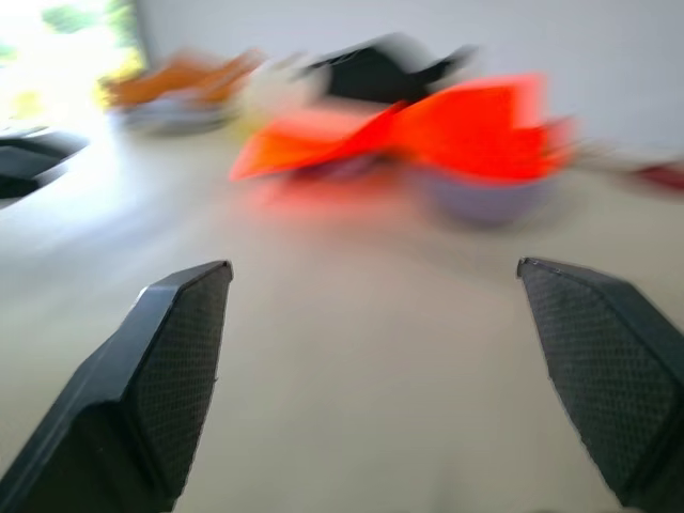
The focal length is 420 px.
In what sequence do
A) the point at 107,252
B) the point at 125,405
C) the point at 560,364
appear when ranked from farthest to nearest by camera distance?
the point at 107,252 > the point at 560,364 > the point at 125,405

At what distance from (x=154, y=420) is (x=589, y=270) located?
8.2cm

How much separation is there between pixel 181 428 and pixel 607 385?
0.233 ft

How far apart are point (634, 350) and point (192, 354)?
0.07 m

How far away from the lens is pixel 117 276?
31.4 centimetres

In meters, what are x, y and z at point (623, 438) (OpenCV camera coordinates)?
(0.045, 0.029, 0.065)

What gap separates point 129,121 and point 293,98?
1.227ft

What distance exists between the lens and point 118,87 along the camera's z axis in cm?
67.4

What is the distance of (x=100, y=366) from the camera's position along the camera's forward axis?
60mm

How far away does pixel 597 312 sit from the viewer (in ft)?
0.24

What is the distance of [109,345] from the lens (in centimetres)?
6.3

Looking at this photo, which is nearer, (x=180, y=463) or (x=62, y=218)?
(x=180, y=463)

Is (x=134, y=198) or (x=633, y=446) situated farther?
(x=134, y=198)

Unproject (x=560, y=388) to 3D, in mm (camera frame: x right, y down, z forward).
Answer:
(45, 27, 85)

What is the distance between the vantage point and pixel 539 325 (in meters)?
0.10

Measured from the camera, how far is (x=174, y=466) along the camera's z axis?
0.07 meters

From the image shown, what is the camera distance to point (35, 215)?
40.5 cm

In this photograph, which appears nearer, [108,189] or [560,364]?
[560,364]

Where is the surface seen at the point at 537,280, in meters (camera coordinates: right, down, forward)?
(0.045, 0.006, 0.095)

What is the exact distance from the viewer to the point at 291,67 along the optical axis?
0.48 metres

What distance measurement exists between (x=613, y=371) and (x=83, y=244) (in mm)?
390

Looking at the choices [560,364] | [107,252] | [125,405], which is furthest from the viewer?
[107,252]
